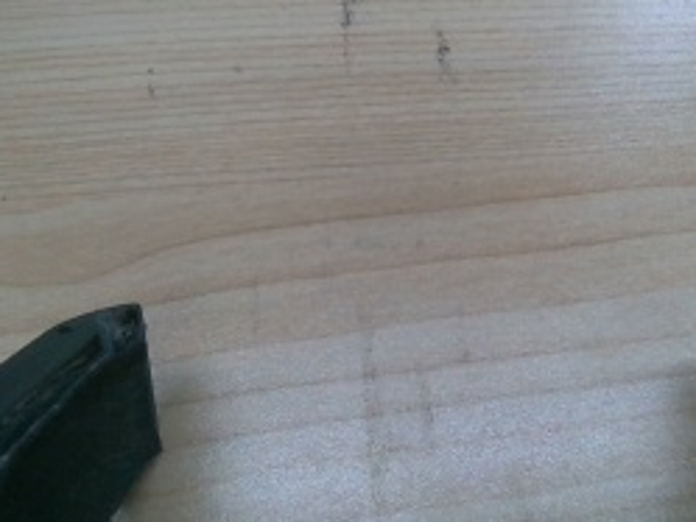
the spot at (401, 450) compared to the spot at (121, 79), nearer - the spot at (401, 450)
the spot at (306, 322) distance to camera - 0.118 m
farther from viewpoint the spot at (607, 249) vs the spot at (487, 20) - the spot at (487, 20)
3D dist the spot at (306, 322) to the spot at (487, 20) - 0.091 m
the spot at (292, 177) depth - 0.133 m
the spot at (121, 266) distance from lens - 0.125 m
